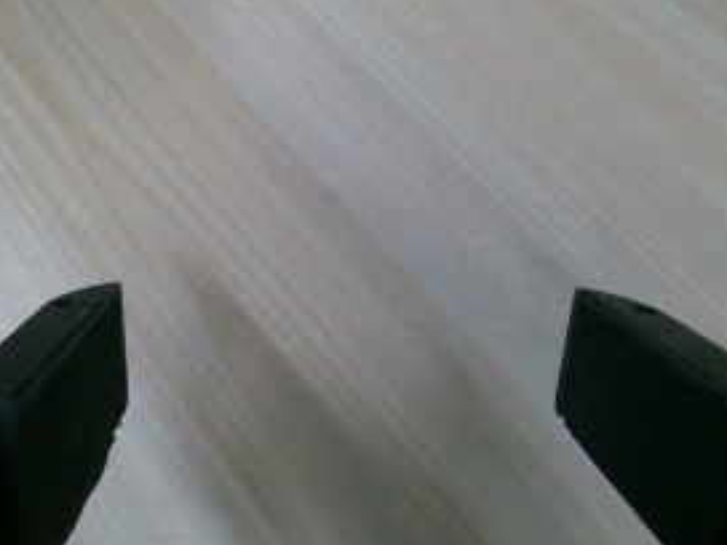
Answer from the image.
Work out how far the spot at [471, 89] is from the camera's viewpoint. No need to be exact.
15cm
camera to the spot at [616, 276] distance pls
No need to be exact.
14cm
Tell me by how much the spot at [52, 241] is farther from the camera than the spot at [12, 345]. No need to be exact.
6cm
